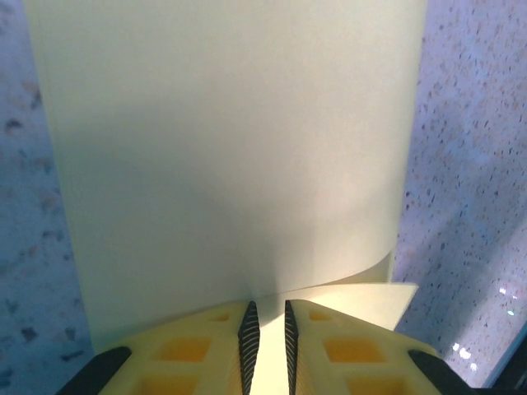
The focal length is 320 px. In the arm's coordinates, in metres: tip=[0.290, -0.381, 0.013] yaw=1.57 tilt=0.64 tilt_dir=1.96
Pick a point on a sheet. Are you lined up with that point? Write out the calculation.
Sheet: at (230, 148)
Spot straight below the gripper: (261, 309)
Error right in the image ≈ -0.009 m
Error up in the image ≈ 0.049 m
Image right, in the arm's axes = (cos(yaw), sin(yaw)) = (cos(1.57), sin(1.57)) = (0.001, 1.000)
Image up, in the arm's axes = (-sin(yaw), cos(yaw)) = (-1.000, 0.001)
Move = error right * image right + error up * image up = -0.009 * (0.001, 1.000) + 0.049 * (-1.000, 0.001) = (-0.049, -0.009) m
Goal = tip + move = (0.290, -0.381) + (-0.049, -0.009) = (0.241, -0.390) m
Distance to move = sqrt((-0.049)^2 + (-0.009)^2) = 0.050 m
Lined up (within 0.02 m)? 0.050 >= 0.02, so no
